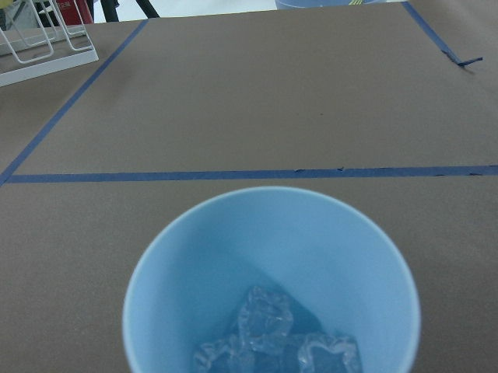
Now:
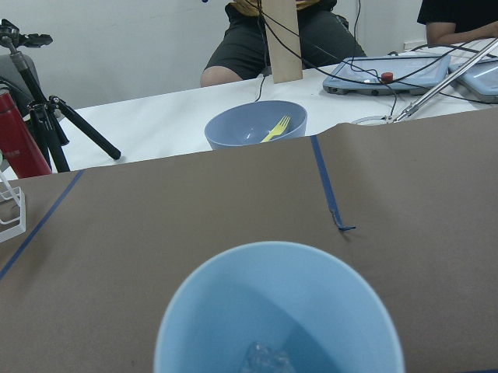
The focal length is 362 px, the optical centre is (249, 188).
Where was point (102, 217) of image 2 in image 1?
[182, 53]
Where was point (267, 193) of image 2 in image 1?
[365, 40]
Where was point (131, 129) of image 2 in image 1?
[174, 13]
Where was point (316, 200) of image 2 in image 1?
[424, 46]
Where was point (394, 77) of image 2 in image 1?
out of view
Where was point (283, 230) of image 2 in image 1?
[394, 65]
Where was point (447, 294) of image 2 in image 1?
out of view
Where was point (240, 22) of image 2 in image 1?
out of view
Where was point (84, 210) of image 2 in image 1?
[159, 47]
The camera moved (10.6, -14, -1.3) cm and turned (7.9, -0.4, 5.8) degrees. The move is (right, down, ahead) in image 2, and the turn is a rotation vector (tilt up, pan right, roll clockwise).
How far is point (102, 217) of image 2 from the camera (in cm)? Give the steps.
Match in image 1: (182, 53)
Lens distortion: small
Corrected for the turn = (182, 53) rotated by (-7.9, 0.4, -5.8) degrees = (177, 114)
Parallax in y = 114 - 217 = -103 px
Pixels from centre = 114 - 188 = -74 px
Depth = (focal length * move down - pixels from centre * move ahead) / parallax = (362 * (-14) - (-74) * (-1.3)) / (-103) = (-5068 - 96.2) / (-103) = -5164.2 / (-103) = 50.1 cm
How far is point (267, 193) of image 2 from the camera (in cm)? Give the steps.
Match in image 1: (365, 40)
Lens distortion: small
Corrected for the turn = (365, 40) rotated by (-7.9, 0.4, -5.8) degrees = (350, 85)
Parallax in y = 85 - 193 = -108 px
Pixels from centre = 85 - 188 = -103 px
Depth = (focal length * move down - pixels from centre * move ahead) / parallax = (362 * (-14) - (-103) * (-1.3)) / (-108) = (-5068 - 133.9) / (-108) = -5201.9 / (-108) = 48.2 cm
